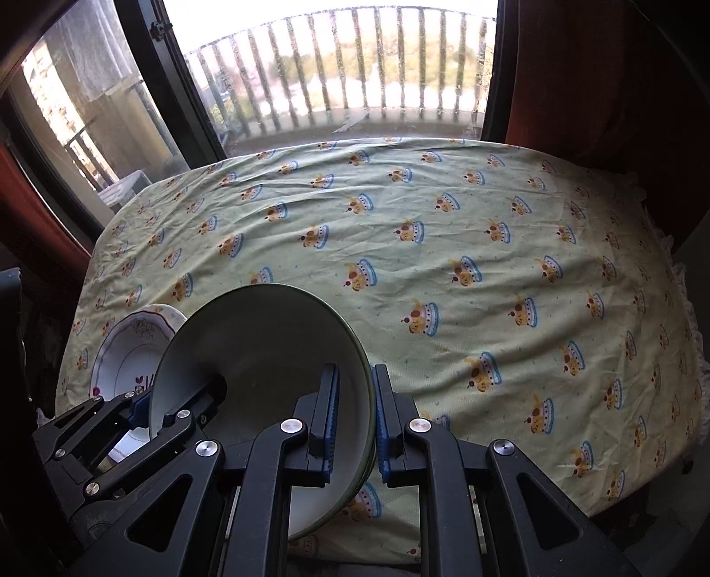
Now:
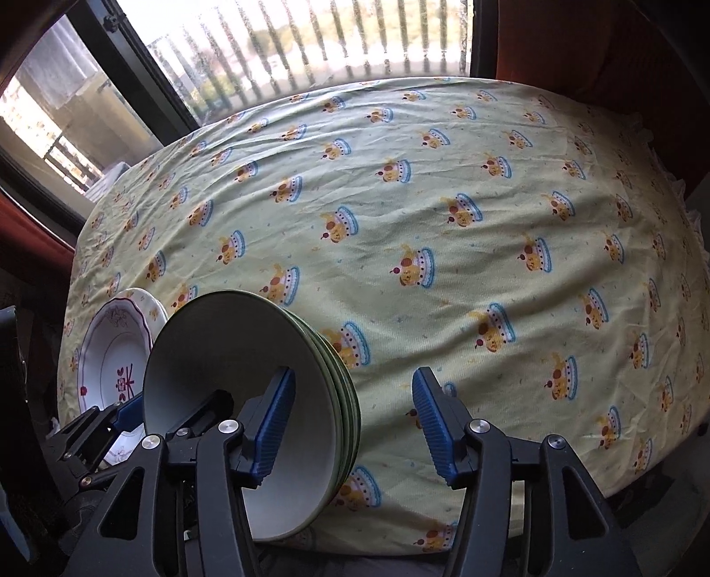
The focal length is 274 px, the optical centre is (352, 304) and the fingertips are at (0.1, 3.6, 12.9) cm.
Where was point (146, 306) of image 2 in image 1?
[177, 323]
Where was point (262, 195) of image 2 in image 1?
[290, 238]
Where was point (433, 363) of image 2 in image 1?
[432, 398]
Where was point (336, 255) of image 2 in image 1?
[356, 302]
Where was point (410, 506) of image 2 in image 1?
[407, 518]
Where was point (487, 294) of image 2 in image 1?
[480, 344]
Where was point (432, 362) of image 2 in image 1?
[432, 397]
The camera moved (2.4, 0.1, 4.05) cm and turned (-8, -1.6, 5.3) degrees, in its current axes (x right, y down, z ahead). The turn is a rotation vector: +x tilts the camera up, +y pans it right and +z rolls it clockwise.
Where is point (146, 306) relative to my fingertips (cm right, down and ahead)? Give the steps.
Match in image 1: (177, 323)
Lens distortion: too large to triangulate
Depth ≈ 21.0 cm
Right of the camera ≈ -20.0 cm
Down from the camera ≈ 0.1 cm
From the fingertips = (right, down, depth) − fingertips = (-20.0, 0.1, 21.0) − (0.1, 3.6, 12.9) = (-20.1, -3.5, 8.1) cm
If I closed now, would that point be between the fingertips? no
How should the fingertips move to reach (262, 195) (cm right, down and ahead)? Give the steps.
Match in image 1: (290, 238)
Lens distortion: too large to triangulate
Depth ≈ 27.8 cm
Right of the camera ≈ -10.2 cm
Down from the camera ≈ -12.2 cm
From the fingertips = (right, down, depth) − fingertips = (-10.2, -12.2, 27.8) − (0.1, 3.6, 12.9) = (-10.3, -15.8, 14.9) cm
If I closed now, would that point be between the fingertips? no
